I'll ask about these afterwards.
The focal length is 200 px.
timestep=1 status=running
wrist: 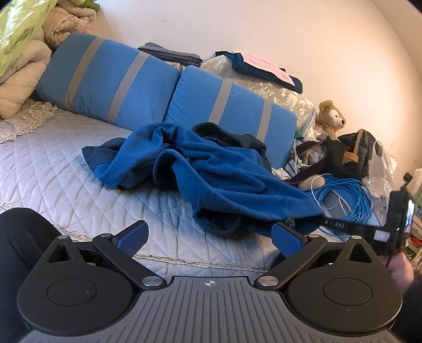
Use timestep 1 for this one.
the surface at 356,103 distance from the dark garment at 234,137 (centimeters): 137.2
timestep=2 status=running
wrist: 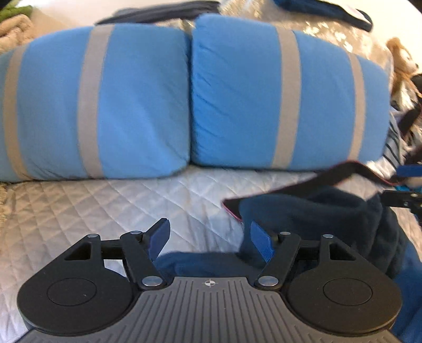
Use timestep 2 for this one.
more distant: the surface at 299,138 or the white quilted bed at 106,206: surface at 299,138
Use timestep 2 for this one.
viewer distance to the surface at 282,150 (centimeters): 40.3
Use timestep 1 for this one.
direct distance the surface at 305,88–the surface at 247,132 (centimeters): 72.4
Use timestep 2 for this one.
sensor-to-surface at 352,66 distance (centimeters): 34.6
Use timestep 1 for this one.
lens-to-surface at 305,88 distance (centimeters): 114.9
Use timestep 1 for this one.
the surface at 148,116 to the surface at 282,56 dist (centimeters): 94.6
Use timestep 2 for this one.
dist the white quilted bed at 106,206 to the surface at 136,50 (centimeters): 30.4
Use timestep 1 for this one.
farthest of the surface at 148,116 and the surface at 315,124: surface at 315,124
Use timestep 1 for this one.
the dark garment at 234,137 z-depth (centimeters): 64.3
